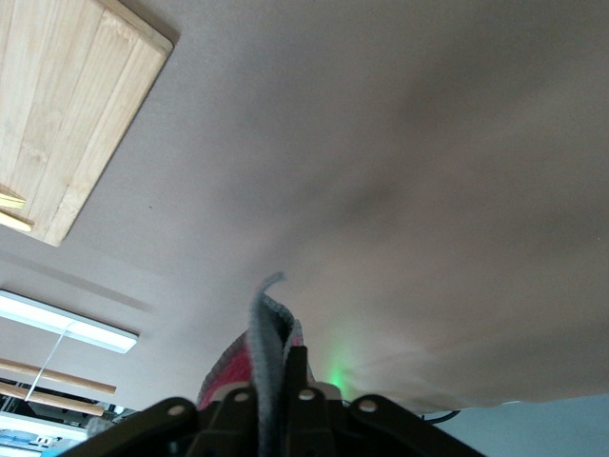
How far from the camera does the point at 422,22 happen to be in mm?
223

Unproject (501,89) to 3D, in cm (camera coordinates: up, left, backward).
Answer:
(9.6, -13.3, -24.9)

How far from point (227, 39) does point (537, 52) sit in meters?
0.198

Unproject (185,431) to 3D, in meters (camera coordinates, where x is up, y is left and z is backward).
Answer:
(-0.059, 0.035, -0.106)

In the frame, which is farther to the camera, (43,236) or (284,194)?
(43,236)

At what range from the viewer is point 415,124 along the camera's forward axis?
0.277 meters

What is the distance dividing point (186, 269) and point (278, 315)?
1.139 ft

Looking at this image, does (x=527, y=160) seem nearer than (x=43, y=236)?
Yes

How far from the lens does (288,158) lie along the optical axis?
0.316 m

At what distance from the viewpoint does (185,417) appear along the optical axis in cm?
10.7

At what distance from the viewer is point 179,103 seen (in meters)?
0.285

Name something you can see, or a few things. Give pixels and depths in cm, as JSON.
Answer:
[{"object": "folded cloth", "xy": [270, 315], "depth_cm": 15.0}]

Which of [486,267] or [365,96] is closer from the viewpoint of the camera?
[365,96]

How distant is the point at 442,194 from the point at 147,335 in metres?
0.571

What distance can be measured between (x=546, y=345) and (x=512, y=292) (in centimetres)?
15.9

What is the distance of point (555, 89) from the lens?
24.5cm

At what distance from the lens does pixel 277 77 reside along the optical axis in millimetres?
260

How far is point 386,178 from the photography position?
321 millimetres
